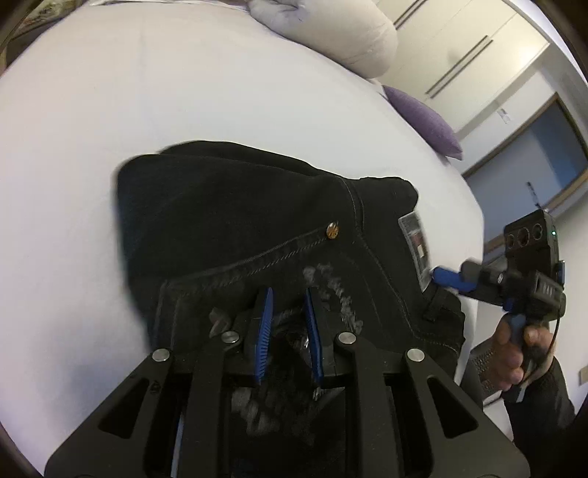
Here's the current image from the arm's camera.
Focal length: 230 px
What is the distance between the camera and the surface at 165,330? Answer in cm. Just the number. 9.3
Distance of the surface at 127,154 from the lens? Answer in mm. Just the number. 130
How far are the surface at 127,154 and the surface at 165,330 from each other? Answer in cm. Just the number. 12.9
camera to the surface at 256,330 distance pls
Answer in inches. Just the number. 3.2
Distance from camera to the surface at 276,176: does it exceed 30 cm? Nope
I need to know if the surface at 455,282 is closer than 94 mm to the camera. Nope
